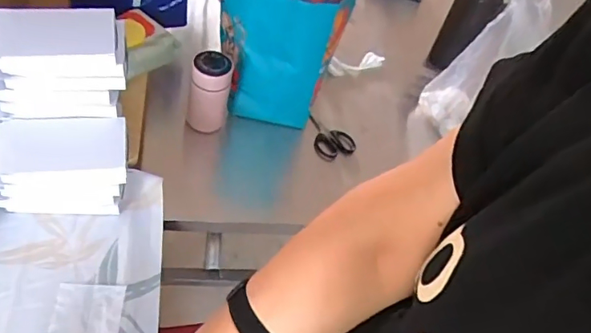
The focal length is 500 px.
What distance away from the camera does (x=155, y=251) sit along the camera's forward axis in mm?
610

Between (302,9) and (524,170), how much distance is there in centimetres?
49.1

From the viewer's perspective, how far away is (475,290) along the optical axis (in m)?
0.267

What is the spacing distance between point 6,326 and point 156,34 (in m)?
0.497

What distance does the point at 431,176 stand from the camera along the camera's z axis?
1.137ft

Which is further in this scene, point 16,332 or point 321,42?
point 321,42

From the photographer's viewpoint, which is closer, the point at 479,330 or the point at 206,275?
the point at 479,330

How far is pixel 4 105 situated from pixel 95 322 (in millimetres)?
287

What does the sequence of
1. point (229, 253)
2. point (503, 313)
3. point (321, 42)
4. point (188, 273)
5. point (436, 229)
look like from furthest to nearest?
1. point (229, 253)
2. point (188, 273)
3. point (321, 42)
4. point (436, 229)
5. point (503, 313)

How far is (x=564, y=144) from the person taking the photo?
25.7 cm

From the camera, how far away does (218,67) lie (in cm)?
74.1

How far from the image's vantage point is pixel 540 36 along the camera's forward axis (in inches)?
35.52

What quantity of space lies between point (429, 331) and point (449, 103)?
2.323ft

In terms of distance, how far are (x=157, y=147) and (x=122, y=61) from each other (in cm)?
25.6

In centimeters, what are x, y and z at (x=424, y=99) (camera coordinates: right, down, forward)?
(23.3, -12.6, 97.3)

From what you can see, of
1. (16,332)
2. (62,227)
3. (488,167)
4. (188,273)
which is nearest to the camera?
(488,167)

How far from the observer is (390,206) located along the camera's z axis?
0.368m

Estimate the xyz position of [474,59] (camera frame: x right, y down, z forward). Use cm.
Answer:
(31.0, -19.1, 94.0)

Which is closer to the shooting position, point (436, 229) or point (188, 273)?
point (436, 229)

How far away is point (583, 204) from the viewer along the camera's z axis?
0.235 metres

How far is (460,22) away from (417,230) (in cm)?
75.1

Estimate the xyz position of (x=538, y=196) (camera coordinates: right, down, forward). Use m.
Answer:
(0.113, 0.014, 0.259)

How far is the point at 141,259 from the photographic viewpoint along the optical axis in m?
0.598
